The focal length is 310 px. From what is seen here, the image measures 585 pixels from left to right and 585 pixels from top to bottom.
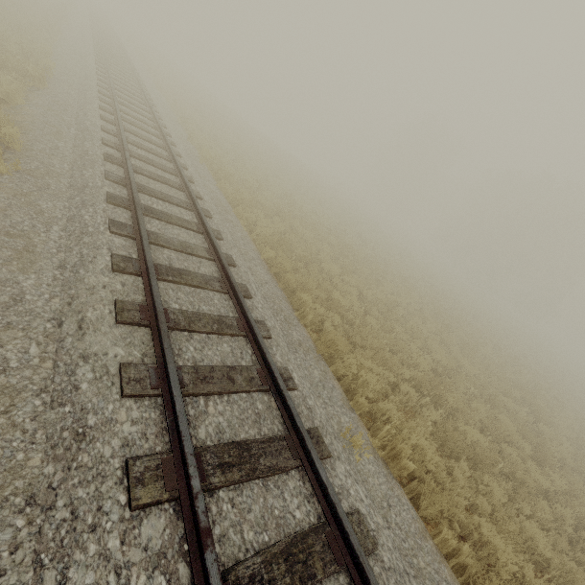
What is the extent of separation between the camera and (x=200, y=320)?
4.75 metres

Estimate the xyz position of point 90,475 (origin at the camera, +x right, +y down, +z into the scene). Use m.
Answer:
(-1.69, 1.53, 2.57)

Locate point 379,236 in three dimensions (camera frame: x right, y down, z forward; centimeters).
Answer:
(805, -517, 2834)

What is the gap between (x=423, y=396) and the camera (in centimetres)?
853

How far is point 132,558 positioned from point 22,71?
42.8ft

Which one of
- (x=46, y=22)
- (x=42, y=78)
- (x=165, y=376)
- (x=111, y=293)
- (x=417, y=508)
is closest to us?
(x=165, y=376)

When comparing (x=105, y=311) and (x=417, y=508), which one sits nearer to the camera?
(x=105, y=311)

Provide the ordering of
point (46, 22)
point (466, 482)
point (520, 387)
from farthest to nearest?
point (46, 22) > point (520, 387) > point (466, 482)

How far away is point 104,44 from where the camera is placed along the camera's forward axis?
21.0 m

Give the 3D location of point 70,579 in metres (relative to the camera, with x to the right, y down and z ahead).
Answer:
(-1.52, 1.96, 2.09)

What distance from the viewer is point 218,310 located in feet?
17.4

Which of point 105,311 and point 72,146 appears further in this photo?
point 72,146

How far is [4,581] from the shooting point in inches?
78.6

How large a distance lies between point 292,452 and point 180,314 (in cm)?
249

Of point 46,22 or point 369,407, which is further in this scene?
point 46,22

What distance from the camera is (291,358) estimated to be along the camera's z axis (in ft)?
18.0

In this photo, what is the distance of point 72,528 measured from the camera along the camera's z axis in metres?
2.29

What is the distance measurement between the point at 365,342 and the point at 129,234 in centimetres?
652

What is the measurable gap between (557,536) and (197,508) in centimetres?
837

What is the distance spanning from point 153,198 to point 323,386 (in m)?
5.70
